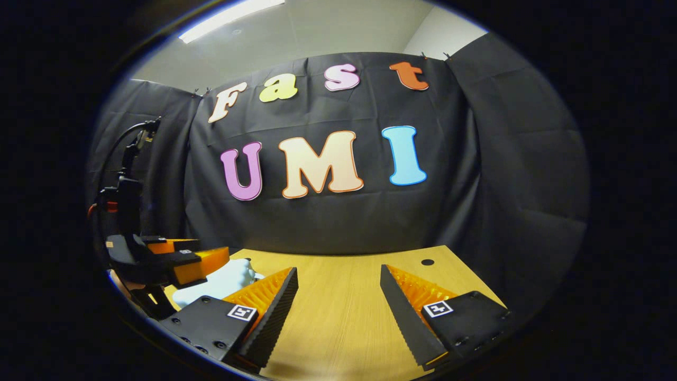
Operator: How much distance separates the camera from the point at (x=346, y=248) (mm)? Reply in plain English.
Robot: From the viewpoint of this photo, the point at (x=346, y=248) is 796 millimeters away.
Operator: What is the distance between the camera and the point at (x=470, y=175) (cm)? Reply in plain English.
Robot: The distance from the camera to the point at (x=470, y=175) is 70.9 centimeters.
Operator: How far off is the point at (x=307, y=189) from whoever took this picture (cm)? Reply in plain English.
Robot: The camera sees the point at (x=307, y=189) at a depth of 78.5 centimeters.
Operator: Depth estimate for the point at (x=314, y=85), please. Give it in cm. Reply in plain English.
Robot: The z-distance from the camera to the point at (x=314, y=85) is 86.2 centimeters.
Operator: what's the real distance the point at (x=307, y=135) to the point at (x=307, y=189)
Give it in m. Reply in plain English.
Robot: In the real scene, the point at (x=307, y=135) and the point at (x=307, y=189) are separated by 0.321 meters, point to point.
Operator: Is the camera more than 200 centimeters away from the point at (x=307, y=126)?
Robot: no
